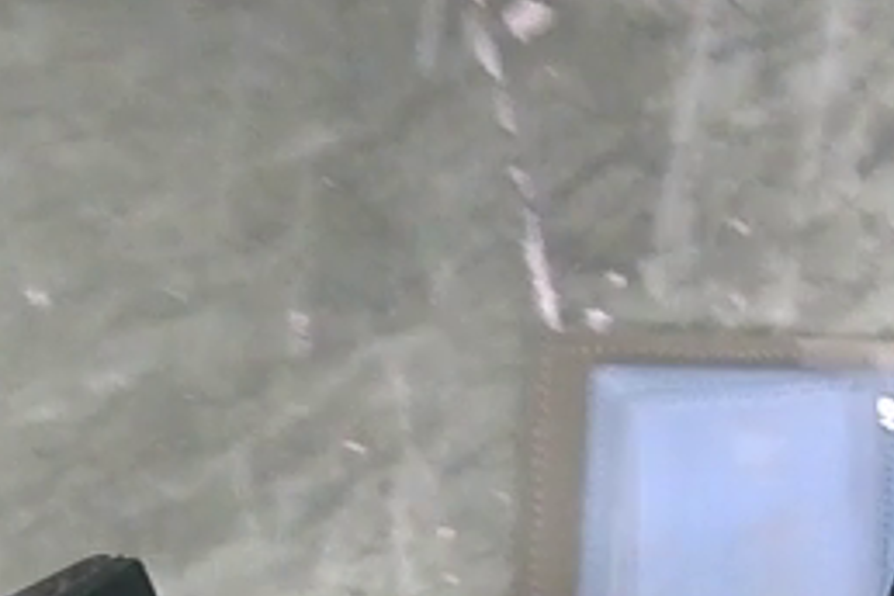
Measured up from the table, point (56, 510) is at 0.0 centimetres.
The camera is 26.3 centimetres above the table.
